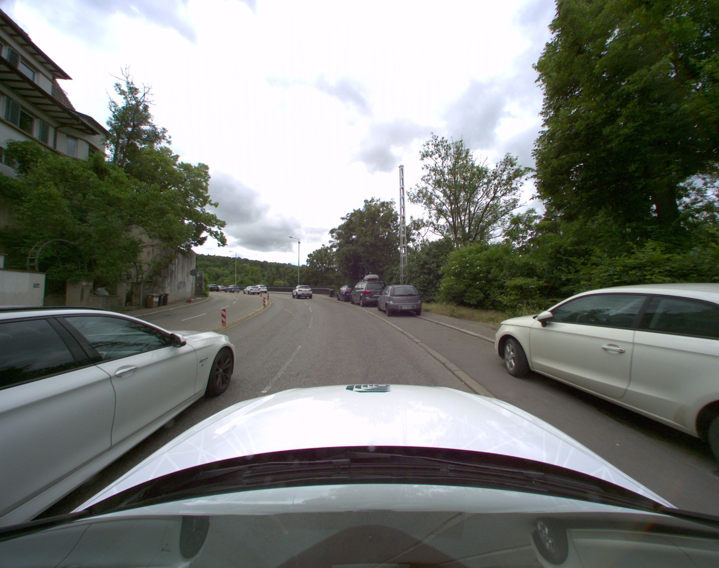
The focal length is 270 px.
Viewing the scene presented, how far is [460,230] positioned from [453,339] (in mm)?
17011

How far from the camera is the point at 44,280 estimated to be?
1120cm

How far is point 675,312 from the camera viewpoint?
2411mm

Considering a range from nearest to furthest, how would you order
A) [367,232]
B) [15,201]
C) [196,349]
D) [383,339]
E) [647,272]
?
[196,349] → [647,272] → [383,339] → [15,201] → [367,232]

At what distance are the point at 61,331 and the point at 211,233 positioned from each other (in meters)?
30.6

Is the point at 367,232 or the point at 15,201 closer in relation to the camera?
the point at 15,201

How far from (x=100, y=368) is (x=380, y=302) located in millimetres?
12366

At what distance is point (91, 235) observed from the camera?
45.5ft

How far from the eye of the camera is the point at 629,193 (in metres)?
7.16

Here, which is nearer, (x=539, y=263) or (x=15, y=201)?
(x=539, y=263)

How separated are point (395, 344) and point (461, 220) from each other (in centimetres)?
1571

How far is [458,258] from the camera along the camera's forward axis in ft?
41.6

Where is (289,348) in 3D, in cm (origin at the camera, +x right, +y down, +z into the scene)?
(-185, 159, 659)

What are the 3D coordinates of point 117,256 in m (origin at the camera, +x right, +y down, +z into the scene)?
(-12.89, -1.34, 14.04)

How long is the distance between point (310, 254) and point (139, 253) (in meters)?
35.5

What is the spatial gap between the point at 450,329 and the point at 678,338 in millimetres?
6353

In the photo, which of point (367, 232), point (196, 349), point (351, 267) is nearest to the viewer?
point (196, 349)

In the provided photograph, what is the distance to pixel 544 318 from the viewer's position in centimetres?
356

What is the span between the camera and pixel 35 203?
1190 cm

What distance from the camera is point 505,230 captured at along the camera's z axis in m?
16.2

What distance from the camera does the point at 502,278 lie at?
38.0 ft

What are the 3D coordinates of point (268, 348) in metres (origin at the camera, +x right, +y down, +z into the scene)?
(-2.41, 1.63, 6.75)

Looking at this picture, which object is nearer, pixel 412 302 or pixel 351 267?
pixel 412 302
